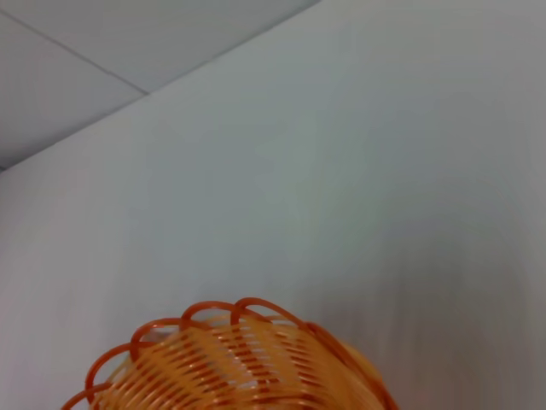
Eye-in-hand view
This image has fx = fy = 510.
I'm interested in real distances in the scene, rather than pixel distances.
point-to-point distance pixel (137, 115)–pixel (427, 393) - 415 mm
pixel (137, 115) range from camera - 546 mm
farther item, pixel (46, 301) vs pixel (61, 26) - pixel (46, 301)
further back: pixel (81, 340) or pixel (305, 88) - pixel (81, 340)
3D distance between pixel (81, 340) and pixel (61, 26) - 278 mm
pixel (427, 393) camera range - 244 mm
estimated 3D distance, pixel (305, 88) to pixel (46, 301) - 369 mm
